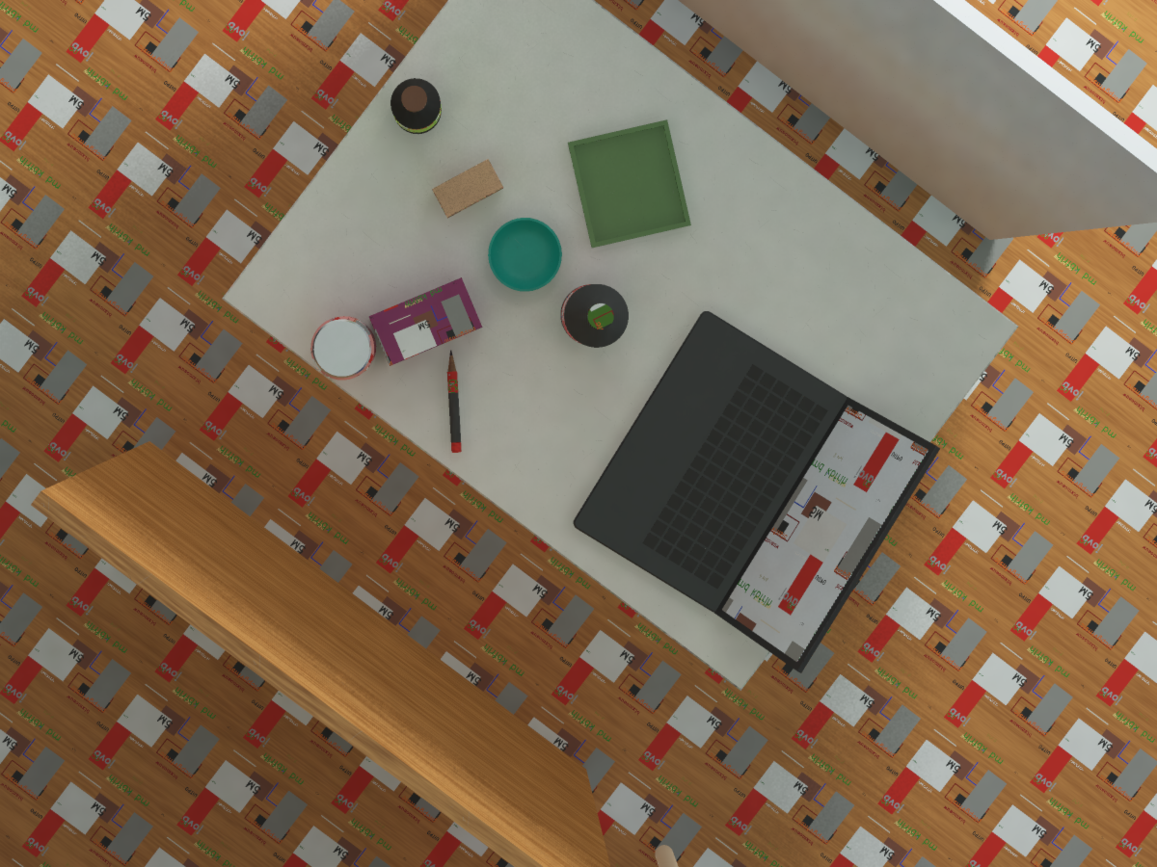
[request] Estimate depth: the laptop at <755, 488>.
[reply] 3.94 m
[request] Compute the depth of the jar at <343, 348> in camera coordinates.
[reply] 3.82 m
[request] Please estimate how far the bottle at <416, 106> lies from the jar at <343, 348>.
[reply] 0.32 m
[request] Which has the larger depth value, the bottle at <416, 106> or the spot at <1129, 592>?
[reply] the spot at <1129, 592>
[request] Give the depth of the marker at <453, 407> relative to the camera.
[reply] 3.92 m
[request] Distance from the spot at <1094, 287> to the laptop at <755, 488>?
[reply] 1.10 m
[request] farther from camera: the spot at <874, 504> than the spot at <1094, 287>? (Y/N)
[reply] N
[request] What distance is the spot at <839, 470> from the camera at?
[reply] 3.89 m
